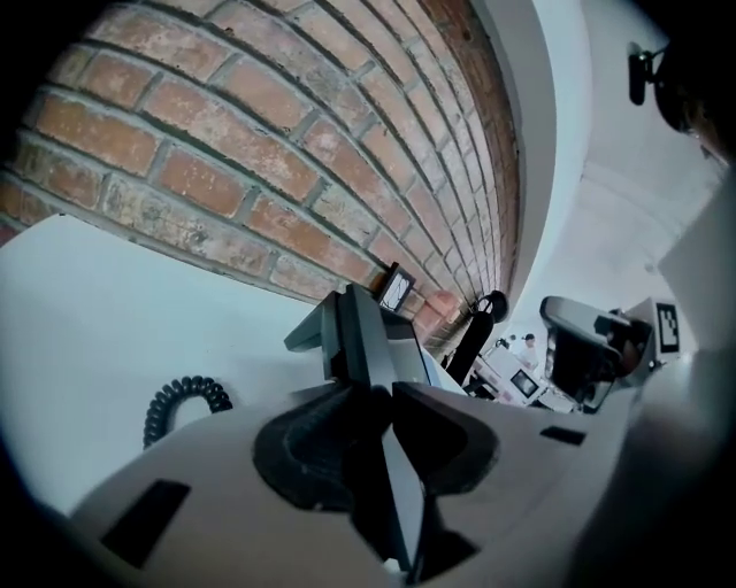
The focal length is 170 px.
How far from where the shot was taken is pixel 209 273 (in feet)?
0.57

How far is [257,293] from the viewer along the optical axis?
0.22 meters

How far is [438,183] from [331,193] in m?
0.22

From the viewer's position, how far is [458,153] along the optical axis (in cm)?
27.1

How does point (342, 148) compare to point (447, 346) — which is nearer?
point (342, 148)

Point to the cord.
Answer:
(177, 389)

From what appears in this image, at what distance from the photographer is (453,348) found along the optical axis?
4.264ft

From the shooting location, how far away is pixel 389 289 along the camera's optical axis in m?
0.35

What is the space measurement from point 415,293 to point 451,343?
0.89 metres

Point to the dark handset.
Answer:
(349,332)

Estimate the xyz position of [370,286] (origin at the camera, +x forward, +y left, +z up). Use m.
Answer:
(0.360, -0.002, 0.019)

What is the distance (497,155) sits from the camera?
1.071 feet

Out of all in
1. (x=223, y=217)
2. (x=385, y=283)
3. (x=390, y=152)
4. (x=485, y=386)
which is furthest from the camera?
(x=485, y=386)

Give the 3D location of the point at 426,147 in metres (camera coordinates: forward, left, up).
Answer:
(0.234, -0.096, 0.254)

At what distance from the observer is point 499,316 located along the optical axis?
70.7 cm

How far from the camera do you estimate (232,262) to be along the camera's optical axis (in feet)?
0.62

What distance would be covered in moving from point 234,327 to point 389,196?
0.29 meters

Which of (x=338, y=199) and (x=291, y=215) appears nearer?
(x=291, y=215)

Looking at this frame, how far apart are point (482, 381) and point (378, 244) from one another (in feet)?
4.30
